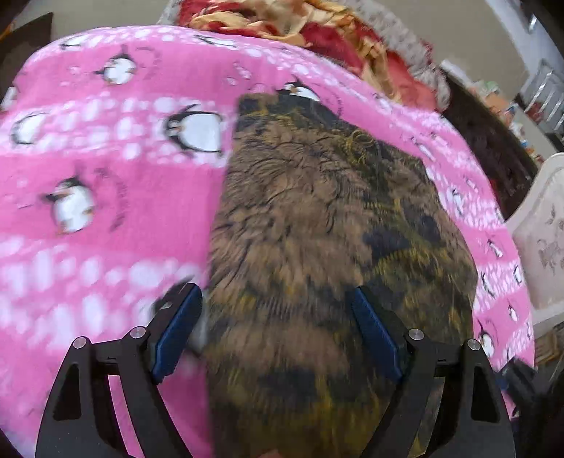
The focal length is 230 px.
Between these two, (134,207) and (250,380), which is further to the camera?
(134,207)

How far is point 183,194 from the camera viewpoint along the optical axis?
14.1 cm

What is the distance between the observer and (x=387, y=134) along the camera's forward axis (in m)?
0.23

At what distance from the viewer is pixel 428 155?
25.7 centimetres

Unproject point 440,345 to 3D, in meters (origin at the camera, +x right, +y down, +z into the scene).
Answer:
(0.066, 0.047, 0.065)

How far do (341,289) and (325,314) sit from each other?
0.02m

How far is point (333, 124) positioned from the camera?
0.17 meters

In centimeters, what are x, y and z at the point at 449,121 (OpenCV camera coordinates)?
(97.8, -62.5, 92.0)

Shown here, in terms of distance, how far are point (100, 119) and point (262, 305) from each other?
18.9 centimetres

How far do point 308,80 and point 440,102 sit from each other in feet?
3.63

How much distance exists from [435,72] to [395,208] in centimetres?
118.2

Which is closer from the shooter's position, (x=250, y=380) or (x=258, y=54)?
(x=250, y=380)

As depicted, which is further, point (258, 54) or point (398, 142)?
point (398, 142)

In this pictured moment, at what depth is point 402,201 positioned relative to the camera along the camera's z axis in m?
0.17

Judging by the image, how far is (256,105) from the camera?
163mm

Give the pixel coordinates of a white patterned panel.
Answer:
[545,231]

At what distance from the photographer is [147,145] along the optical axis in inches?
5.49

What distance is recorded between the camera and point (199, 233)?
0.13m
